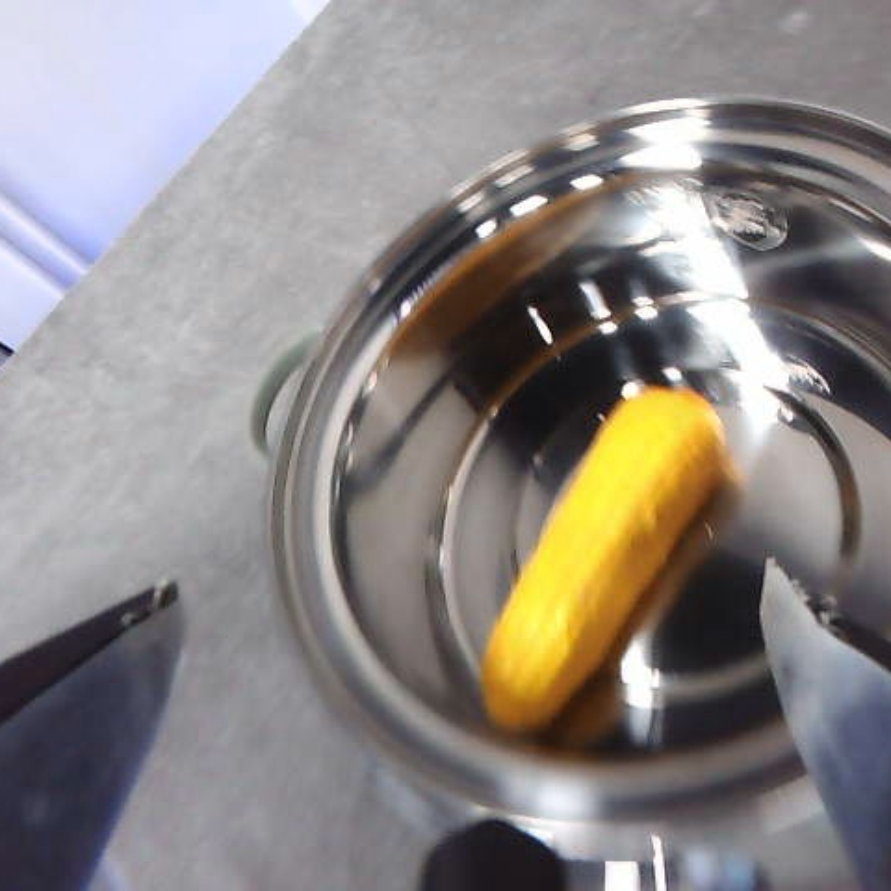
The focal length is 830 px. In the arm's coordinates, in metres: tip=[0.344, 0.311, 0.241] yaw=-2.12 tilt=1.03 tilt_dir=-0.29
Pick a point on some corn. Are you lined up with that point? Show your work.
Corn: at (606, 554)
Spot straight below the gripper: (625, 752)
Error right in the picture ≈ -0.009 m
Error up in the picture ≈ 0.073 m
Picture right, in the arm's axes = (cos(yaw), sin(yaw)) = (cos(-2.12), sin(-2.12)) = (-0.522, -0.853)
Picture up, in the arm's axes = (-sin(yaw), cos(yaw)) = (0.853, -0.522)
Move = error right × picture right + error up × picture up = -0.009 × (-0.522, -0.853) + 0.073 × (0.853, -0.522) = (0.067, -0.030) m
Target = tip + move = (0.344, 0.311) + (0.067, -0.030) = (0.411, 0.281) m
Distance to move = √(0.067² + (-0.030)²) = 0.073 m
Lined up (within 0.02 m)? 0.073 ≥ 0.02, so no
